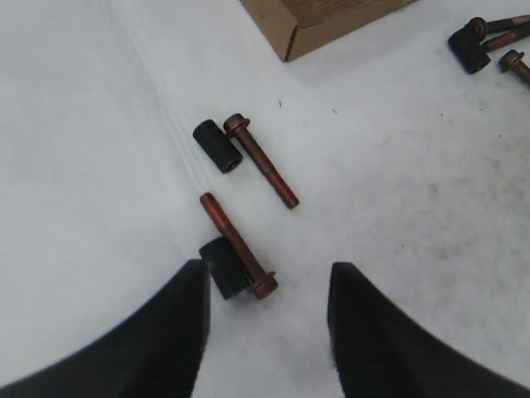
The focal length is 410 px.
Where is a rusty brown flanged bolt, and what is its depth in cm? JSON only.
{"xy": [236, 124], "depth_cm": 27.5}
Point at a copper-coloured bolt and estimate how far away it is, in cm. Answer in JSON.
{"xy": [512, 61], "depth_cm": 33.3}
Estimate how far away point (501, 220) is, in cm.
29.9
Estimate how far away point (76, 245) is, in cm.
25.0
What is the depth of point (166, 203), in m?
0.266
